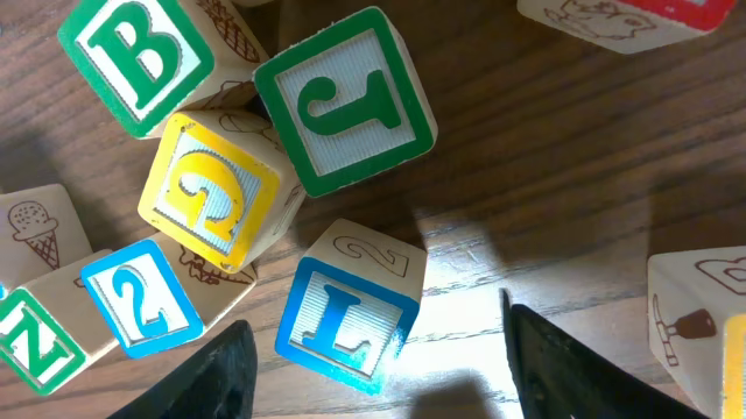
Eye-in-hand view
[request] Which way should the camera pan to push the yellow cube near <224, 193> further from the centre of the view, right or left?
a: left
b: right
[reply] b
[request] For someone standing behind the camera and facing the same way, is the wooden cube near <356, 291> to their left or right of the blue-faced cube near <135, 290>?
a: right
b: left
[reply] a
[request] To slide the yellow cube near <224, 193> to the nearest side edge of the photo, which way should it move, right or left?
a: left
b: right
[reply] a
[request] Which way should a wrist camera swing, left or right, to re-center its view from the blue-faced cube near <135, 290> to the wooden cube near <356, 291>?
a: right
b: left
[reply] a
